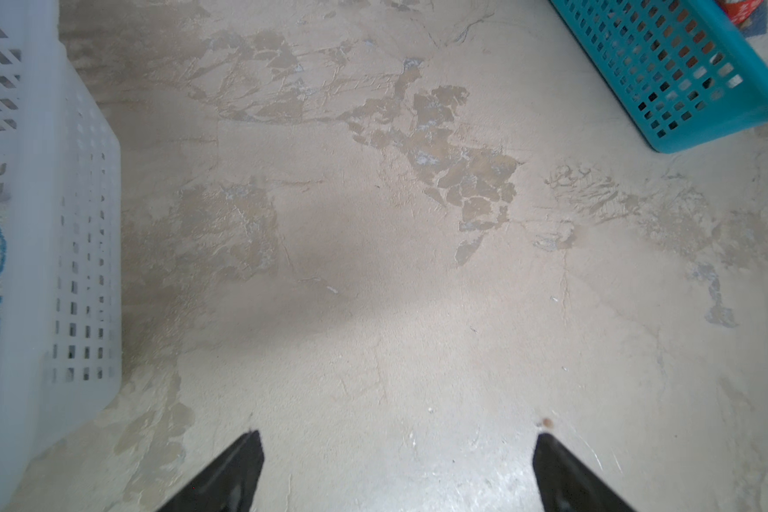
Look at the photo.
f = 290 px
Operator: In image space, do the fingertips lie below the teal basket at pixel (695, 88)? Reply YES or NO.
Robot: YES.
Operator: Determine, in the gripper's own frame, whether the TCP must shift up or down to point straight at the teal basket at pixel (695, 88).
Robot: up
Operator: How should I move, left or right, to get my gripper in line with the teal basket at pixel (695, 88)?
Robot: right
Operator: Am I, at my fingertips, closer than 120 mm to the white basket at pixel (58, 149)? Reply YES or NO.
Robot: NO.
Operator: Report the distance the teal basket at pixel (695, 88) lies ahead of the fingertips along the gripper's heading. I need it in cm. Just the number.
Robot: 21
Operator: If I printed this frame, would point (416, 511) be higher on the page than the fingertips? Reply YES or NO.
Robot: NO.
